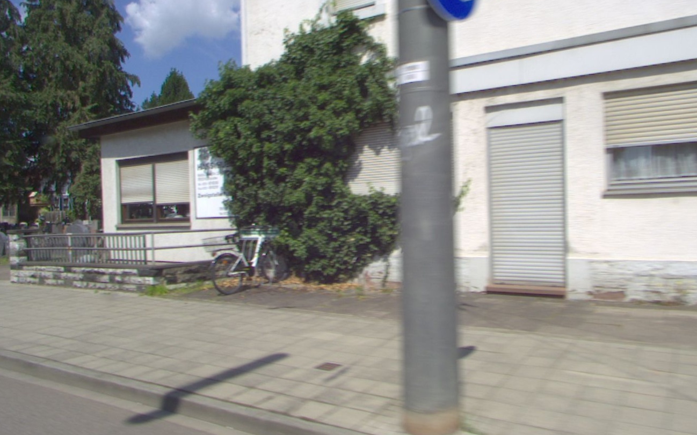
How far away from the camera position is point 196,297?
29.1 feet

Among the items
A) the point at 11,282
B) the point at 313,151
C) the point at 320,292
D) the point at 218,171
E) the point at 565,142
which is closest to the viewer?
the point at 565,142

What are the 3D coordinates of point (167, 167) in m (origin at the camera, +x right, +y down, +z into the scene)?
(-4.13, -1.10, 12.29)

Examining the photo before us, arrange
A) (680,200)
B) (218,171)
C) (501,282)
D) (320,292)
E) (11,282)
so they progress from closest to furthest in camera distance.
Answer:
1. (680,200)
2. (501,282)
3. (320,292)
4. (218,171)
5. (11,282)

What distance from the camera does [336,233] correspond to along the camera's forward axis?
921 cm

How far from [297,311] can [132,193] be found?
735 cm

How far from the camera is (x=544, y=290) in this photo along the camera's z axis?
7335mm

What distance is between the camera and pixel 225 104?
10176mm

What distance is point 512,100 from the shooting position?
767cm

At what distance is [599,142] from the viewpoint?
276 inches

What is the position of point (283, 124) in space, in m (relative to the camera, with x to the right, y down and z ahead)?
(-1.13, -1.58, 9.38)

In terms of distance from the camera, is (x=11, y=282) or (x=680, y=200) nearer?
(x=680, y=200)

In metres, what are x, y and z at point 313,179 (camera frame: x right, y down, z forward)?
(-0.60, -0.63, 9.25)

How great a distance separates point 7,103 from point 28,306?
19625 millimetres

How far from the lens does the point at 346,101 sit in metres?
9.02

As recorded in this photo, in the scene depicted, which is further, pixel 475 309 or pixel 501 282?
pixel 501 282

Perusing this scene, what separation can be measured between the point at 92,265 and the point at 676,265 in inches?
390

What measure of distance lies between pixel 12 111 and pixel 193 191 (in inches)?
713

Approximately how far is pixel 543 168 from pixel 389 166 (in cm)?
258

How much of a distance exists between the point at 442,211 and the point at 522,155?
4.91m

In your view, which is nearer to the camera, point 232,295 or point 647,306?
point 647,306

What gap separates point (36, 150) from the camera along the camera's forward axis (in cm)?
2878

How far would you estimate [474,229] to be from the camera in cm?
804
